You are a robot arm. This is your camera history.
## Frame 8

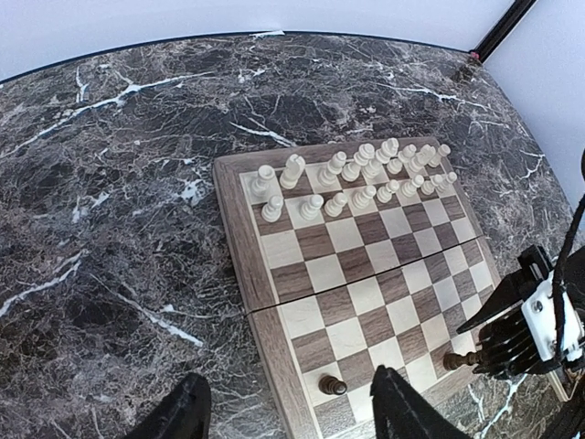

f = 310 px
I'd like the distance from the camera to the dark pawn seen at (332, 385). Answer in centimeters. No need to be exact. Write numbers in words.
twenty-one centimetres
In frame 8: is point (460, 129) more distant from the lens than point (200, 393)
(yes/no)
yes
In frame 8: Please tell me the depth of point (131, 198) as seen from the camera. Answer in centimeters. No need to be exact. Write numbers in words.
twenty-seven centimetres
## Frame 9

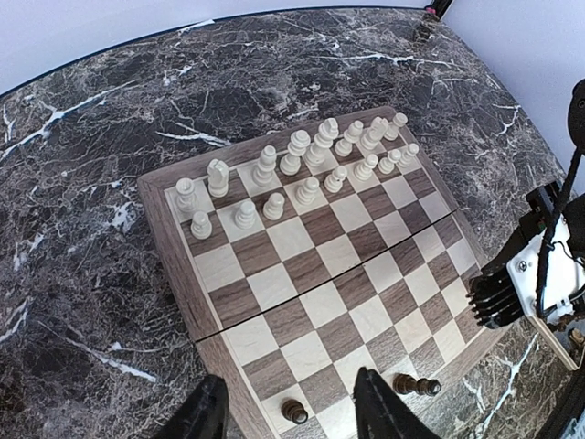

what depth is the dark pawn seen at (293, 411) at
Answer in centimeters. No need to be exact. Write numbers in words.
eighteen centimetres
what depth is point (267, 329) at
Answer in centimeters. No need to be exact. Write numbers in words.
twenty-two centimetres
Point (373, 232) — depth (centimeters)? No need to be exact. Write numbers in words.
twenty-seven centimetres
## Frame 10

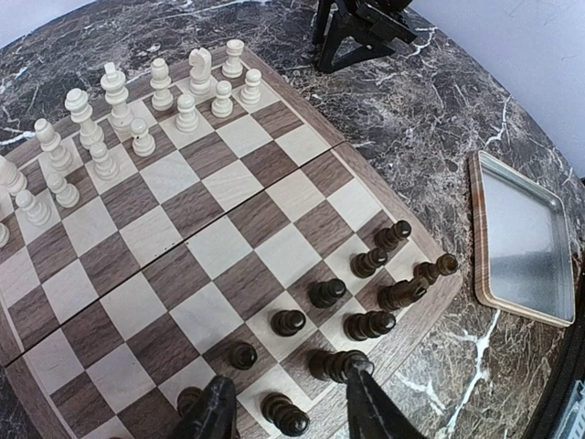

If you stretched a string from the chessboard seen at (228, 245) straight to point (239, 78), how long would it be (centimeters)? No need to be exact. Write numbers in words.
fifteen centimetres
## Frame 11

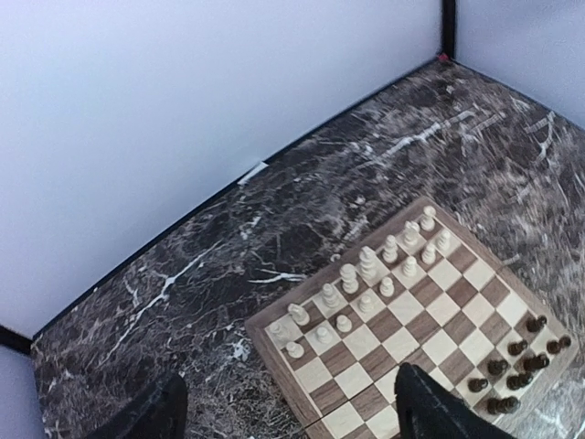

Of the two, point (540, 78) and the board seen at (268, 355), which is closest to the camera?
the board seen at (268, 355)
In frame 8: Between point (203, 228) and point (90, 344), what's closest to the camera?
point (90, 344)
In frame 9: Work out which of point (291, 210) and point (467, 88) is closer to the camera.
point (291, 210)
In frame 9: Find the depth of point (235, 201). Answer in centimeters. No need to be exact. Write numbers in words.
twenty-five centimetres
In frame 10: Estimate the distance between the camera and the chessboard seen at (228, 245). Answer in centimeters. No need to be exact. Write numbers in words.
eighteen centimetres
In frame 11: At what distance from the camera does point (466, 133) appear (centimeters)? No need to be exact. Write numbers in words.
forty-seven centimetres
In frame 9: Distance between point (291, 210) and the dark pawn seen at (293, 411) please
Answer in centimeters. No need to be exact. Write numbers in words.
sixteen centimetres
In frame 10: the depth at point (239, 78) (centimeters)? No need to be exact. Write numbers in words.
twenty-four centimetres
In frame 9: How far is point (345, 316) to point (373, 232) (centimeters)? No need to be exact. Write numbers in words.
eight centimetres
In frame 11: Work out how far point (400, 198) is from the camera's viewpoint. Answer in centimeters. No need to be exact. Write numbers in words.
forty-three centimetres
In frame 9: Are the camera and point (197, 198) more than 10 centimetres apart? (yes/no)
yes
